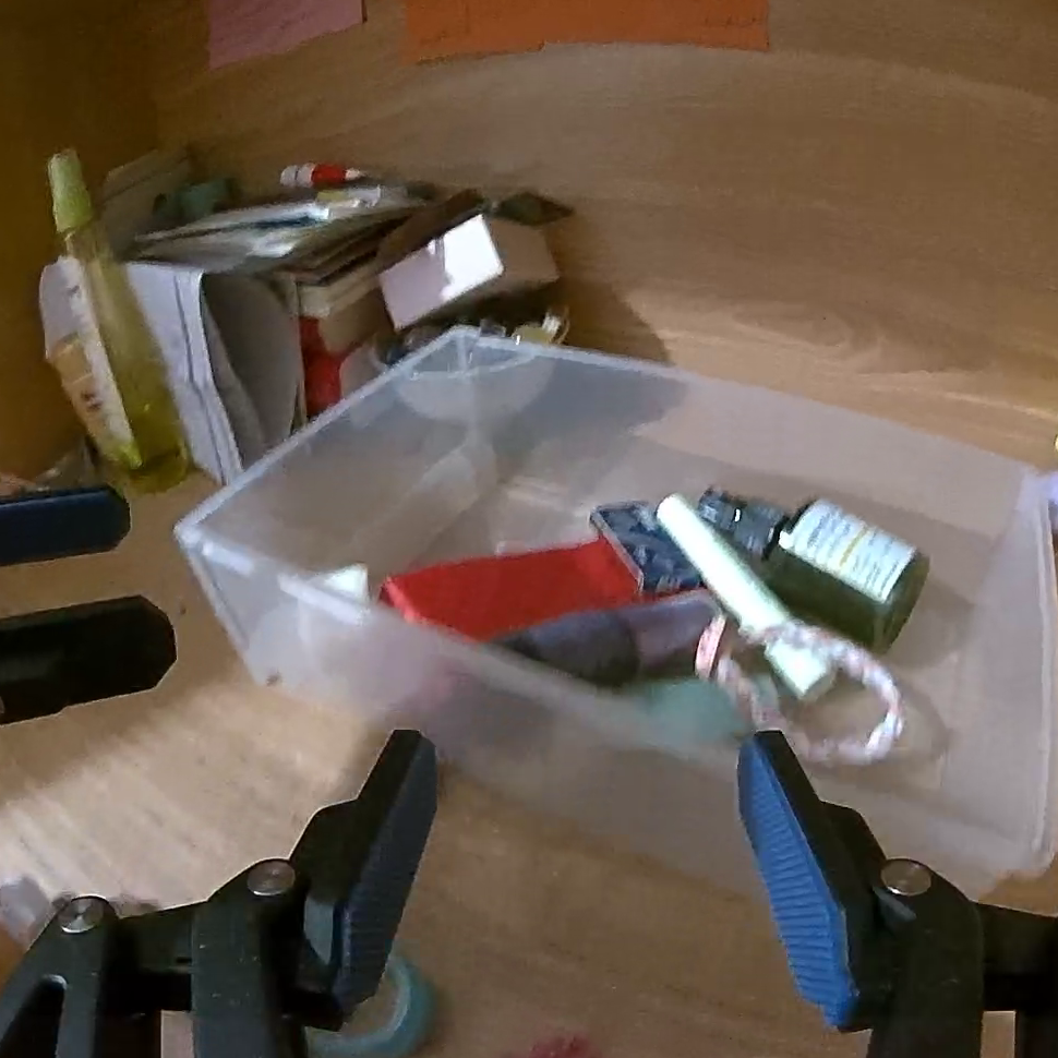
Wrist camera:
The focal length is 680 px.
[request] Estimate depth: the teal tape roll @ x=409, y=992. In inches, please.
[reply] 5.8in.
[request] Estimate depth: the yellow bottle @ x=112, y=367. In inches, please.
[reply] 11.9in.
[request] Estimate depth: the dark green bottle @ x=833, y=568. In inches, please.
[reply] 8.8in.
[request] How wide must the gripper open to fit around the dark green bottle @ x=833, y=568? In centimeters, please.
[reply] 4.0cm.
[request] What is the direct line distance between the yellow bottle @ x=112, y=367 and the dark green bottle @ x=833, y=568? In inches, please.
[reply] 15.0in.
